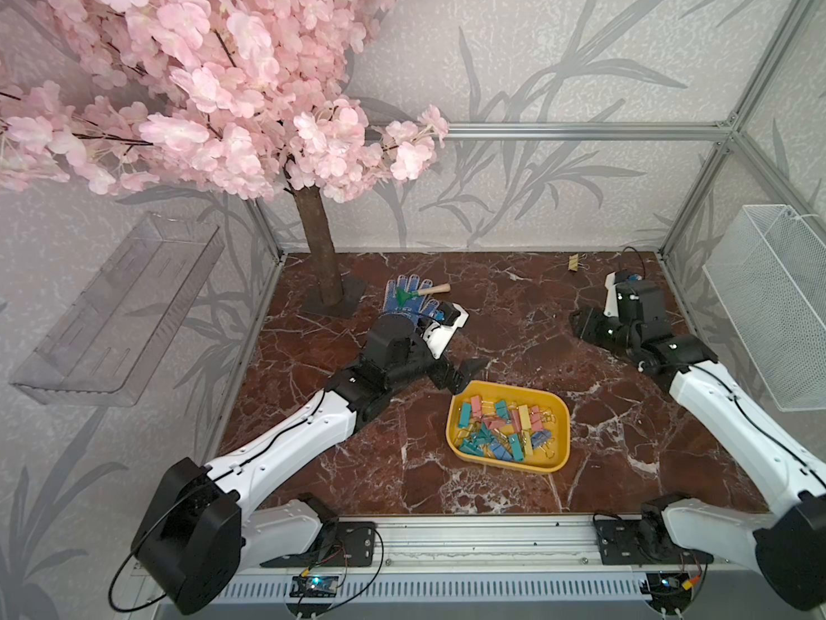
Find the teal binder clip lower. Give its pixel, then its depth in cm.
(465, 413), 88.9 cm
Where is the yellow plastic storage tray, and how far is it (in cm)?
(519, 425), 87.3 cm
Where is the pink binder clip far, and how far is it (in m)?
(536, 411), 0.884 m
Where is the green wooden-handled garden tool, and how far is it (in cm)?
(403, 296), 112.0 cm
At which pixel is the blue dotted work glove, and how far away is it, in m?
(421, 302), 1.111 m
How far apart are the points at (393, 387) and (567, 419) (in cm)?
39.1
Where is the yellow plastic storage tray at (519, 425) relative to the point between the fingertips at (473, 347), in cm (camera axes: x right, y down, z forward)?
10.2, 18.1, 10.1
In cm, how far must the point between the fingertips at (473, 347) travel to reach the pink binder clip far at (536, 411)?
23.6
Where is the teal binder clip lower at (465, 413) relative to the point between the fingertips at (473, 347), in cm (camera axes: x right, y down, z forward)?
-1.2, 16.1, 11.7
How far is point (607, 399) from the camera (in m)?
0.939
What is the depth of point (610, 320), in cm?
71.0
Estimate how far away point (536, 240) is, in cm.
125.7
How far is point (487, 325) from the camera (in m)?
1.069
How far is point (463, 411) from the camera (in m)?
0.887
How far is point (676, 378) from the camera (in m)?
0.548
